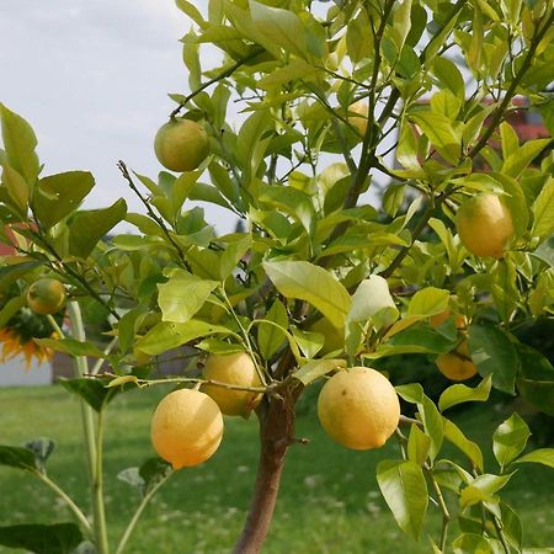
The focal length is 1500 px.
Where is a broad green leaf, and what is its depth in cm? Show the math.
Position in the image: (176, 335)
Opposite edges: (136, 344), (228, 329)
Size in pixels = √((228 - 136)² + (344 - 329)²) = 93 px
Physical size ≈ 7.8 cm
Depth = focal length × physical size / size in pixels = 1500 × 7.8 / 93 = 125.8 cm
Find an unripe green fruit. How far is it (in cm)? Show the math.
Position in the image: (181, 144)
Opposite edges: (154, 150), (207, 139)
Size in pixels = √((207 - 154)² + (150 - 139)²) = 54 px
Physical size ≈ 5.3 cm
Depth = focal length × physical size / size in pixels = 1500 × 5.3 / 54 = 147.2 cm
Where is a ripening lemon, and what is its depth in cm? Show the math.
Position in the image: (358, 408)
Opposite edges: (333, 376), (385, 441)
Size in pixels = √((385 - 333)² + (441 - 376)²) = 83 px
Physical size ≈ 6.8 cm
Depth = focal length × physical size / size in pixels = 1500 × 6.8 / 83 = 122.9 cm
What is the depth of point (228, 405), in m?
1.333
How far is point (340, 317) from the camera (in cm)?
121.9
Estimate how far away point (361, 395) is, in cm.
120.1
